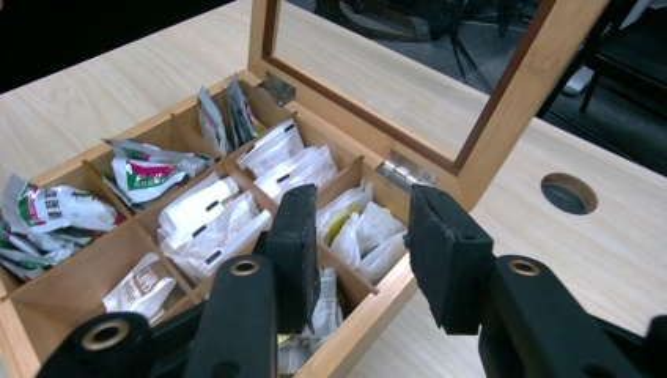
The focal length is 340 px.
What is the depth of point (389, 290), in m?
0.184
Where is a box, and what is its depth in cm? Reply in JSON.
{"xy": [387, 153], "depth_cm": 24.1}
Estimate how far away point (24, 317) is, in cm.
17.8
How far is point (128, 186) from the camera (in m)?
0.244
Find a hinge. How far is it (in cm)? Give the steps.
Position in the image: (401, 170)
Edges: (399, 187), (414, 163)
Apparent size = √((414 − 399)² + (187 − 163)²) = 28 px
Real size ≈ 1.9 cm
Depth = focal length × real size / apparent size = 340 × 1.9 / 28 = 23.1 cm
